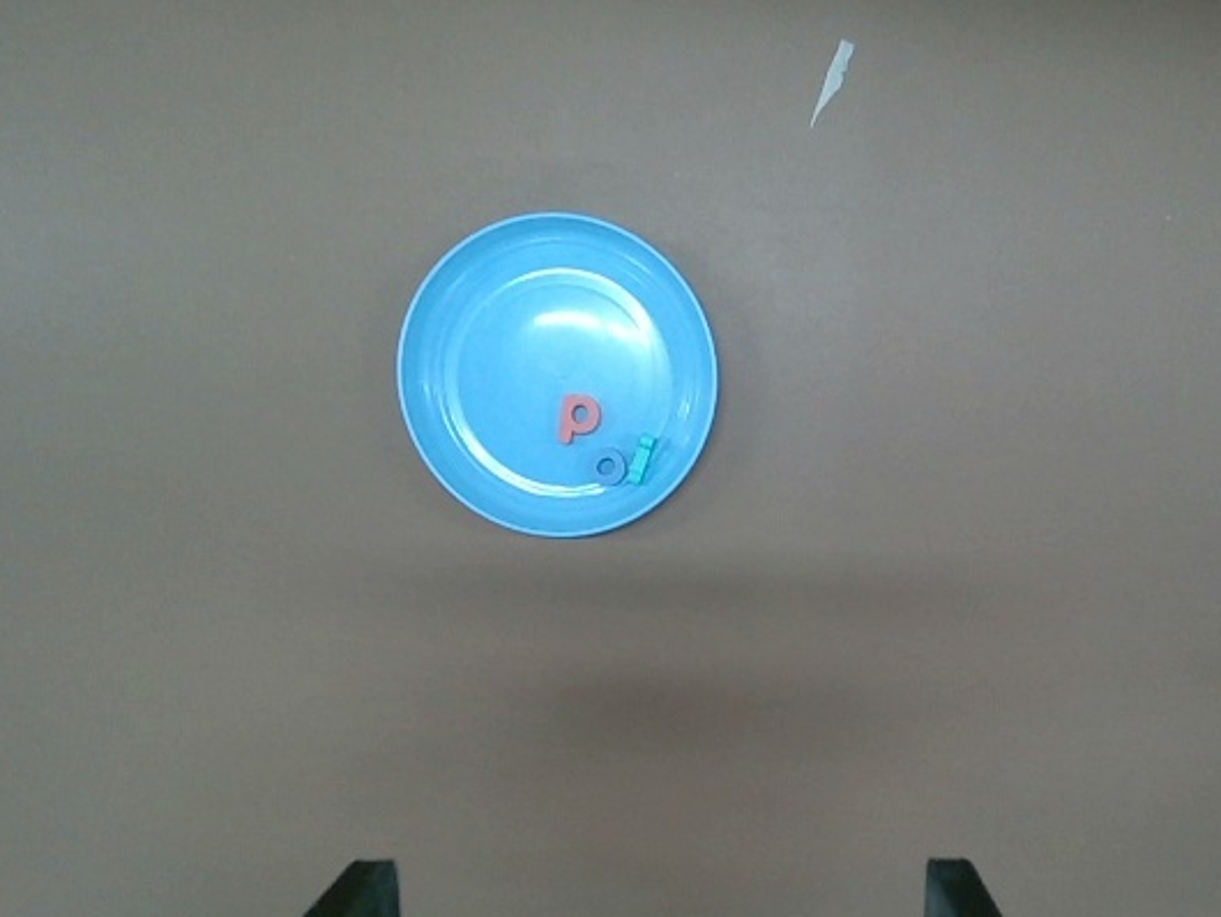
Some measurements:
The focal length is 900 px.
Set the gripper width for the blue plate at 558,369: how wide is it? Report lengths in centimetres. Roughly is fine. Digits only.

20

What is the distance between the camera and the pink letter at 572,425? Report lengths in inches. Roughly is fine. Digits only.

23

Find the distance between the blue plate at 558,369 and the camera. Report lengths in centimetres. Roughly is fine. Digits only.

57

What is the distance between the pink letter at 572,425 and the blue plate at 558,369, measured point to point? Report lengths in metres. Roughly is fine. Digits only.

0.04

